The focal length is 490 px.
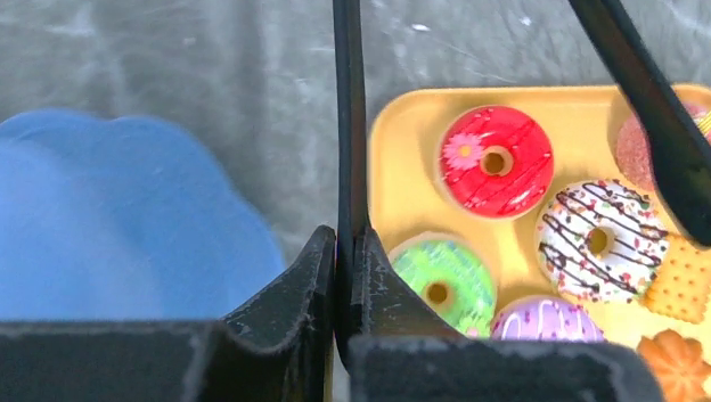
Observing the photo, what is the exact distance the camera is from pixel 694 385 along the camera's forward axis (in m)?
0.28

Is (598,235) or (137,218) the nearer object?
(598,235)

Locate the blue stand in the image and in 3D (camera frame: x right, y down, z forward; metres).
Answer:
[59, 211], at (-0.125, 0.004, 0.211)

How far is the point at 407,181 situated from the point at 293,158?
7.4 centimetres

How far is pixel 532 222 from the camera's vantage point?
0.978ft

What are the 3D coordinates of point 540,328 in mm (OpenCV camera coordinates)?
(100, 69, 266)

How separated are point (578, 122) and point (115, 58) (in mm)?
304

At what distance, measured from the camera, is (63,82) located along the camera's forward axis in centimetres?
33.4

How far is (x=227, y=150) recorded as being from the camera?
321mm

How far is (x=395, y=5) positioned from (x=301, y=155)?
0.378ft

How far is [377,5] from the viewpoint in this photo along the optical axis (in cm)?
31.4

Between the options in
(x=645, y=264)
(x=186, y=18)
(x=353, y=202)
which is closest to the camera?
(x=353, y=202)

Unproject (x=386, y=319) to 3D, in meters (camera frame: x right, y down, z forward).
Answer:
(0.005, 0.019, 0.081)

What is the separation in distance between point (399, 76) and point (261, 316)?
0.25 metres

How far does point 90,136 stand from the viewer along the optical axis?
0.33m

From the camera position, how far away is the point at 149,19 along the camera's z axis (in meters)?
0.33

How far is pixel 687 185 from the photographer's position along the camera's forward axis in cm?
12.4

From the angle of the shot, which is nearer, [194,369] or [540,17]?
[194,369]
